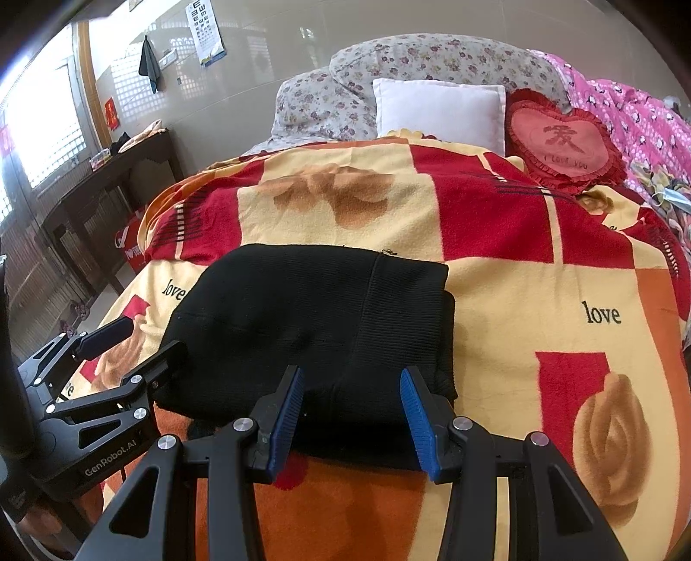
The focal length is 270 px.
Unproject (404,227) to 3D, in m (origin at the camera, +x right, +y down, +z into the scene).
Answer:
(0.056, -0.076, 0.246)

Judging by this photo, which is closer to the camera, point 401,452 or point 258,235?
point 401,452

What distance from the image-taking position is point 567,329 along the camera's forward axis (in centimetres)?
17.9

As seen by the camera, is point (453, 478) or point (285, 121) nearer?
point (453, 478)

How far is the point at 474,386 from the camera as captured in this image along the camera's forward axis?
16.8cm

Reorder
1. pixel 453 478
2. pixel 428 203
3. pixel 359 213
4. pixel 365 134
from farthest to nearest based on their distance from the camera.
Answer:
pixel 365 134
pixel 359 213
pixel 428 203
pixel 453 478

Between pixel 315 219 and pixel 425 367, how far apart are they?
21.4 centimetres

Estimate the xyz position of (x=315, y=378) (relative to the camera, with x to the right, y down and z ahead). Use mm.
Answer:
(-18, 41, 147)

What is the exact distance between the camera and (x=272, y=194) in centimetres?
30.3

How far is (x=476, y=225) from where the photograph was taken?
9.02 inches

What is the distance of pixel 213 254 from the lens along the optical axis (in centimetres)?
31.9

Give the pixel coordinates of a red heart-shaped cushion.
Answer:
(562, 143)

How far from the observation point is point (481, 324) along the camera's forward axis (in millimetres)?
200

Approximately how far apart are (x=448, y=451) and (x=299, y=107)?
3.342 feet

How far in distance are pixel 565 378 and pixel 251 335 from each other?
0.788 ft

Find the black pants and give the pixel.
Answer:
(311, 315)

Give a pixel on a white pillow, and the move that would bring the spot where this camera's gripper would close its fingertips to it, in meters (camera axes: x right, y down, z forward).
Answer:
(441, 110), offset (0.254, -0.568, 0.416)

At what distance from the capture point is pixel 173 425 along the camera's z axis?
175 mm

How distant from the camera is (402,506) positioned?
0.12m

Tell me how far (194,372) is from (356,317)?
0.11m
